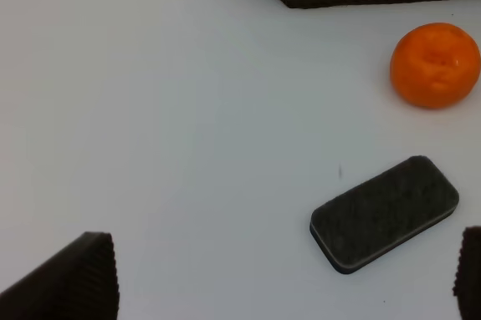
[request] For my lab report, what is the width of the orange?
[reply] Something like 72 millimeters.
